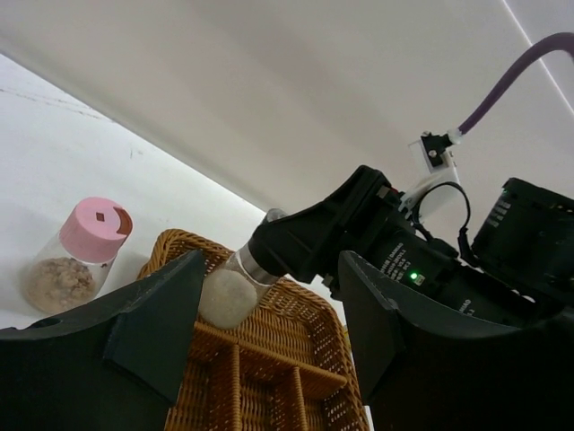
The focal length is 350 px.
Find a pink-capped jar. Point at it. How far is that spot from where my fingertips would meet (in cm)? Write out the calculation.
Where the fingertips would meet: at (269, 259), depth ≈ 14.9 cm
Pink-capped jar: at (66, 276), depth ≈ 29.0 cm
Forward = object depth - fingertip depth = 29.0 - 14.9 = 14.1 cm
Right of the fingertips ≈ -17.4 cm
Down from the fingertips ≈ 3.0 cm
Straight-line distance = sqrt(forward^2 + right^2 + down^2) = sqrt(14.1^2 + (-17.4)^2 + 3.0^2) = 22.6 cm
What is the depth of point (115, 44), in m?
0.54
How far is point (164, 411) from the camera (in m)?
0.10
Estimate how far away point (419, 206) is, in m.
0.28
